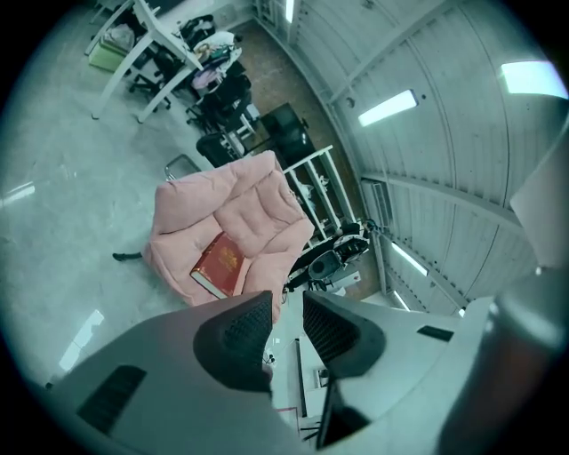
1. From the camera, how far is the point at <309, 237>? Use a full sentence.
The depth at the point at <309, 237> is 0.91 m.
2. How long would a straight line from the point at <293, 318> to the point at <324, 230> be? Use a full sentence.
The point at <293, 318> and the point at <324, 230> are 2.19 m apart.
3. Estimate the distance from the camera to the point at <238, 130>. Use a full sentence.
The camera is separated from the point at <238, 130> by 2.19 m.
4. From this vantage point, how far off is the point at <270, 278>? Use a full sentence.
The point at <270, 278> has a depth from the camera of 0.58 m.
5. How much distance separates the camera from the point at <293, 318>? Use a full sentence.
The point at <293, 318> is at a depth of 1.74 m.
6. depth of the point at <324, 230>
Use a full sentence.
The point at <324, 230> appears at a camera distance of 3.34 m.
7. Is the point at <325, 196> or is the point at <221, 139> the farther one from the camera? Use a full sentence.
Measured from the camera, the farther of the point at <325, 196> and the point at <221, 139> is the point at <325, 196>.
